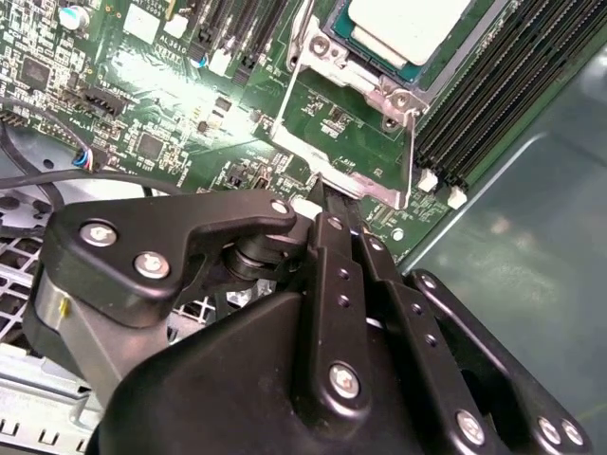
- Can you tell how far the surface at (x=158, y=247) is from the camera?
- It's about 7.5 centimeters away.
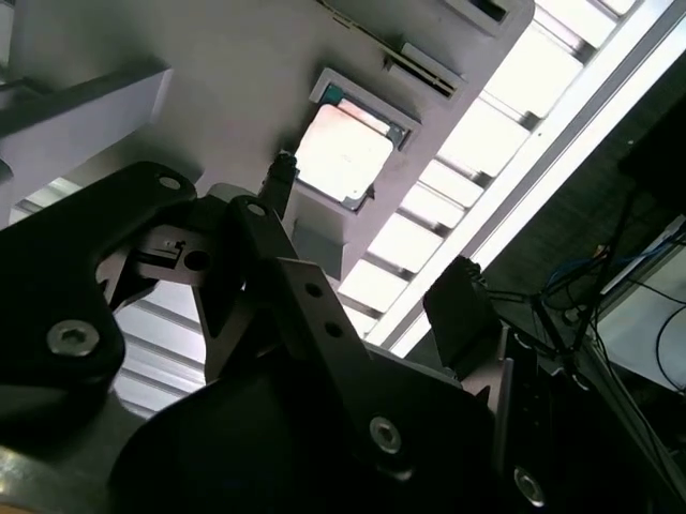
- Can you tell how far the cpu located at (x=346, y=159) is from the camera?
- It's about 22.2 centimeters away.
